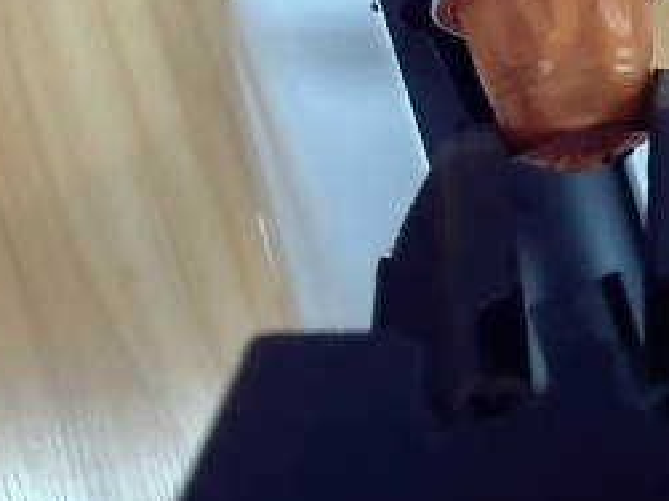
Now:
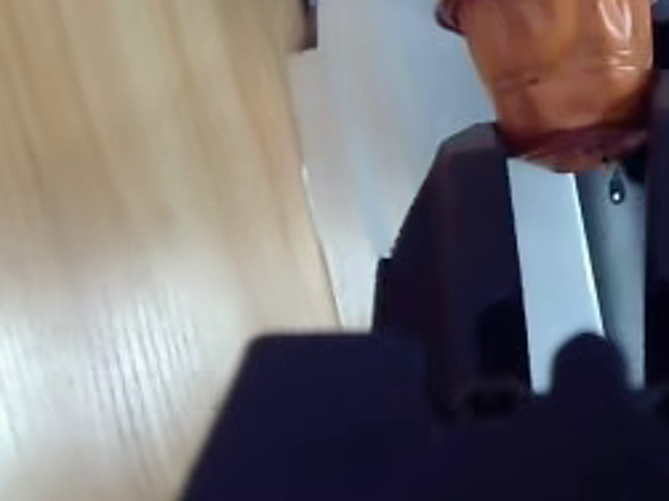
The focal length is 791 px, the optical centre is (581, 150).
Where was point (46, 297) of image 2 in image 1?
[15, 354]
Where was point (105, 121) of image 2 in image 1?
[68, 184]
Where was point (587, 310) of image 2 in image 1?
hidden
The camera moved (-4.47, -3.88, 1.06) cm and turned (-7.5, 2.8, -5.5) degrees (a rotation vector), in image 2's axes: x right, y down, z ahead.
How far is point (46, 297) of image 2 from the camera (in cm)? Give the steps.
Same point in image 1: (15, 354)
Lens distortion: small
Corrected for the turn = (15, 354) rotated by (7.5, -2.8, 5.5) degrees = (-45, 195)
Disparity in y = 195 - 297 = -102 px
Pixels from centre = 195 - 150 = 45 px
Depth = (focal length * move down - pixels from centre * move ahead) / disparity = (791 * (-3.88) - 45 * 1.06) / (-102) = (-3069.08 - 47.7) / (-102) = -3116.78 / (-102) = 30.6 cm
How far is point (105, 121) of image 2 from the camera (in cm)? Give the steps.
Same point in image 1: (68, 184)
Lens distortion: small
Corrected for the turn = (68, 184) rotated by (7.5, -2.8, 5.5) degrees = (11, 26)
Disparity in y = 26 - 121 = -95 px
Pixels from centre = 26 - 150 = -124 px
Depth = (focal length * move down - pixels from centre * move ahead) / disparity = (791 * (-3.88) - (-124) * 1.06) / (-95) = (-3069.08 - (-131.44)) / (-95) = -2937.64 / (-95) = 30.9 cm
